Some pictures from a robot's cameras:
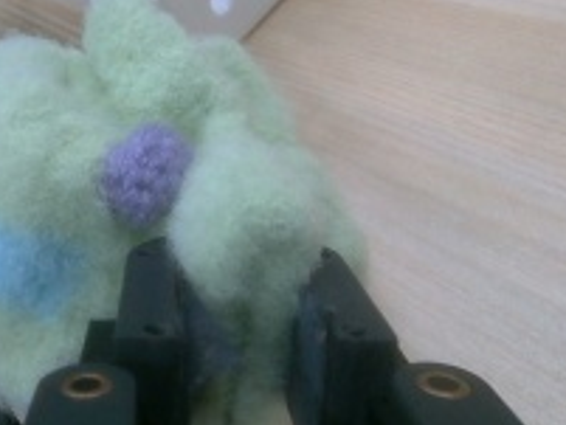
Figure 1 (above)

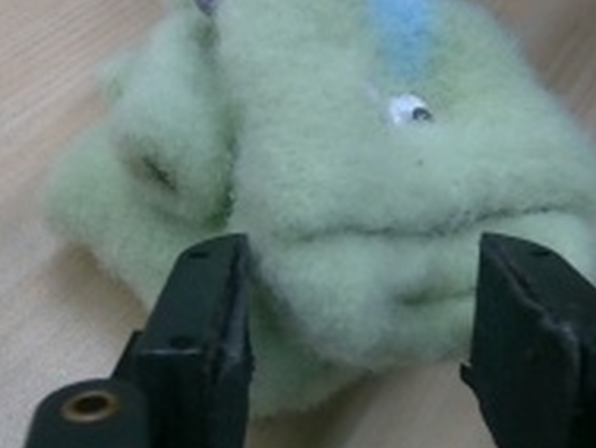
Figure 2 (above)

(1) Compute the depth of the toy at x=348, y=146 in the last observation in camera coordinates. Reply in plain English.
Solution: The scene depth at the toy at x=348, y=146 in the last observation is 10.9 cm.
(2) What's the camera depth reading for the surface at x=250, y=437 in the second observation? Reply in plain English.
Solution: The scene depth at the surface at x=250, y=437 in the second observation is 12.7 cm.
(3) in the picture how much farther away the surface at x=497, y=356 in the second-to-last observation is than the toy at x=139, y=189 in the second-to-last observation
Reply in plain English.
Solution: From the camera, the surface at x=497, y=356 in the second-to-last observation is more distant than the toy at x=139, y=189 in the second-to-last observation by 4.8 cm.
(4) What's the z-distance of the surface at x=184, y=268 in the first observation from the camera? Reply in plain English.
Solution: The estimated depth of the surface at x=184, y=268 in the first observation from the camera is 9.0 cm.
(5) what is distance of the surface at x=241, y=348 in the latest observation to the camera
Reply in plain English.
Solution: The surface at x=241, y=348 in the latest observation lies at roughly 8.2 cm from the camera.
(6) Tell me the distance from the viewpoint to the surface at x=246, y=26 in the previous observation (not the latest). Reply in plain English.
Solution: Measured from the camera, the surface at x=246, y=26 in the previous observation (not the latest) is 23.2 cm away.
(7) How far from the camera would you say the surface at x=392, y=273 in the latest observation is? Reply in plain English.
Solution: Measured from the camera, the surface at x=392, y=273 in the latest observation is 10.8 cm away.
